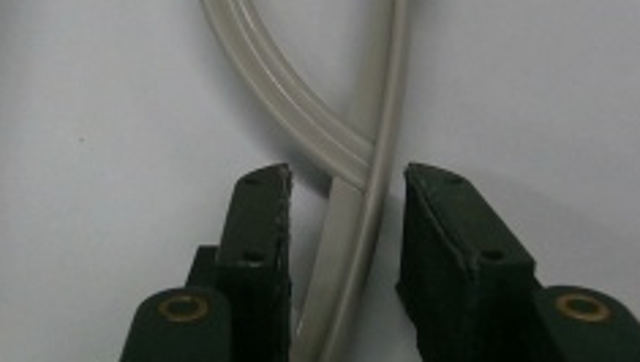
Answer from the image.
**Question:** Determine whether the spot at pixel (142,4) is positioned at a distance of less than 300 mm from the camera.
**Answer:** yes

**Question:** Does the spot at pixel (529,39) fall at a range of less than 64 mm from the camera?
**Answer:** no

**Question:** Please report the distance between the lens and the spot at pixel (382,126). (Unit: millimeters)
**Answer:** around 95 mm

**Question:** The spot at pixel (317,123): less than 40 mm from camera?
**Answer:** no

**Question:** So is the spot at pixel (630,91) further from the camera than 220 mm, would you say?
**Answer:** no

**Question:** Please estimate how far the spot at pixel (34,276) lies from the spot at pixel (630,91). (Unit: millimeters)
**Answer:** around 122 mm

